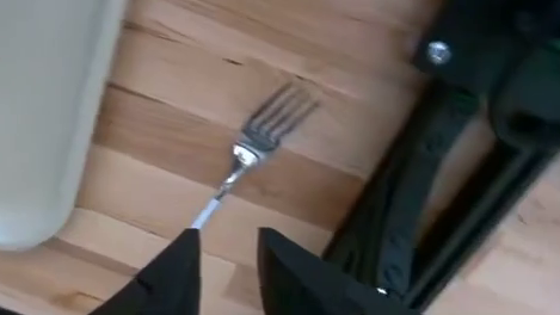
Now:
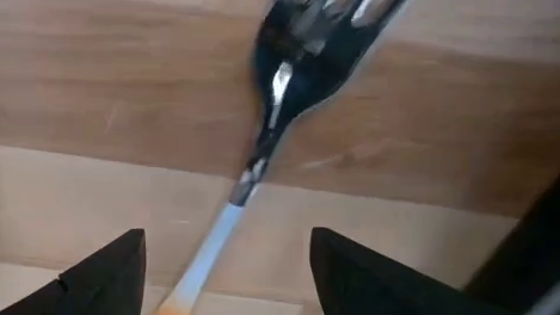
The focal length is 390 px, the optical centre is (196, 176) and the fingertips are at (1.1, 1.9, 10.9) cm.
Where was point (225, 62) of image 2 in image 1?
[222, 142]
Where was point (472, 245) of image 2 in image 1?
[315, 243]
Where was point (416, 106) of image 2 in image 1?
[292, 174]
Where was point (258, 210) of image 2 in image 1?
[225, 205]
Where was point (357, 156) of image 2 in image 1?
[268, 190]
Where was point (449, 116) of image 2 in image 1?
[304, 181]
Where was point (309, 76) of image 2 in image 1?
[253, 154]
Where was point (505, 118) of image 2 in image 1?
[326, 186]
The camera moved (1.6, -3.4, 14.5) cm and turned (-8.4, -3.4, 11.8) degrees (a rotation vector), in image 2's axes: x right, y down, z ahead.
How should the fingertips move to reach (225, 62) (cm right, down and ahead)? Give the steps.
In image 1: (222, 142)
Lens distortion: small
Without the rotation = (222, 142) rotated by (8.4, 3.4, -11.8) degrees = (232, 76)
Disparity in y = 76 - 62 = 14 px
Pixels from centre = 76 - 176 = -100 px
Depth = (focal length × move down - pixels from centre × move ahead) / disparity = (390 × (-3.4) - (-100) × 14.5) / 14 = (-1326 - (-1450)) / 14 = 124 / 14 = 8.9 cm
Right of the camera = (x - centre x) × depth / focal length = (225 - 196) × 8.9 / 390 = 0.7 cm
Down from the camera = (y - centre y) × depth / focal length = (62 - 176) × 8.9 / 390 = -2.6 cm
Offset = (right, down, depth) - fingertips = (0.7, -2.6, 8.9) - (1.1, 1.9, 10.9) = (-0.4, -4.5, -2.0) cm
Between the fingers? no
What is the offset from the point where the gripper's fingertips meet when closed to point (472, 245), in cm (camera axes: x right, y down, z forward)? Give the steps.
In image 1: (315, 243)
Lens distortion: small
Without the rotation = (315, 243) rotated by (8.4, 3.4, -11.8) degrees = (345, 158)
Disparity in x = 345 - 472 = -127 px
Pixels from centre = 345 - 196 = 149 px
Depth = (focal length × move right - pixels from centre × move ahead) / disparity = (390 × 1.6 - 149 × 14.5) / (-127) = (624 - 2160.5) / (-127) = -1536.5 / (-127) = 12.1 cm
Right of the camera = (x - centre x) × depth / focal length = (472 - 196) × 12.1 / 390 = 8.6 cm
Down from the camera = (y - centre y) × depth / focal length = (245 - 176) × 12.1 / 390 = 2.1 cm
Offset = (right, down, depth) - fingertips = (8.6, 2.1, 12.1) - (1.1, 1.9, 10.9) = (7.5, 0.2, 1.2) cm
Between the fingers? no
